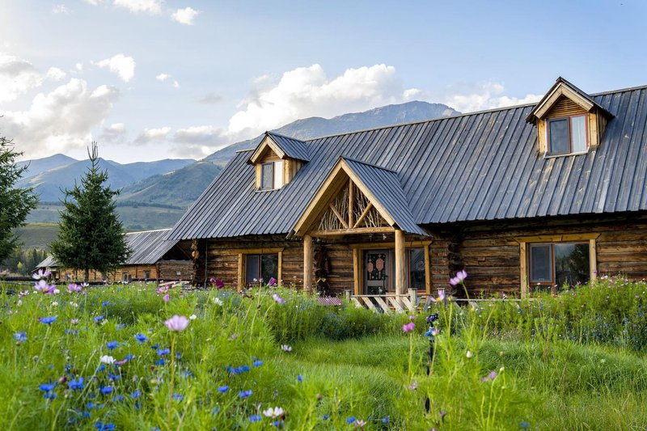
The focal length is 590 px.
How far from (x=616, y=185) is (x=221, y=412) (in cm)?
1455

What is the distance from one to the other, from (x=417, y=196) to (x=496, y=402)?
15199 millimetres

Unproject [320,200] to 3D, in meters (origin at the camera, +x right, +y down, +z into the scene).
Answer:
(-0.08, -0.46, 17.47)

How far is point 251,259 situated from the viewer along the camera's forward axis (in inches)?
878

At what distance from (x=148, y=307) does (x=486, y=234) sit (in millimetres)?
10612

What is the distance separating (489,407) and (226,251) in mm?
19707

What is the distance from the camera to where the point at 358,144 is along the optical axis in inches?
920

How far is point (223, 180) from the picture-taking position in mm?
25109

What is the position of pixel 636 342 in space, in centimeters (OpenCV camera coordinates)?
(550, 223, 1030)

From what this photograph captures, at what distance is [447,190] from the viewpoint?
723 inches

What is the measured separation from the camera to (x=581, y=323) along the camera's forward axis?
35.4 ft

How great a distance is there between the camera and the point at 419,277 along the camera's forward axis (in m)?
18.7

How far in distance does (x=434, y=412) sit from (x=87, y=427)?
2234 mm

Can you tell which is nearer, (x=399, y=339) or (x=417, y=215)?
(x=399, y=339)

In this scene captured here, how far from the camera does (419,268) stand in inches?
738

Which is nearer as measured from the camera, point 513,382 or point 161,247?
point 513,382

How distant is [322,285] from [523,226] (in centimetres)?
699

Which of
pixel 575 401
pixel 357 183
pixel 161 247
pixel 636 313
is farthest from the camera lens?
pixel 161 247

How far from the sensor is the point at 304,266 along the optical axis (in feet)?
59.9

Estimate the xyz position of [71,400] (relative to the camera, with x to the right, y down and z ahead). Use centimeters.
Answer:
(-190, 140, 443)

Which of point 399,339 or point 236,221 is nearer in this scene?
point 399,339

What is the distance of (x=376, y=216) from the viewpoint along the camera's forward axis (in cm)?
1714

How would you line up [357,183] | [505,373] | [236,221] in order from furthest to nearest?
[236,221]
[357,183]
[505,373]
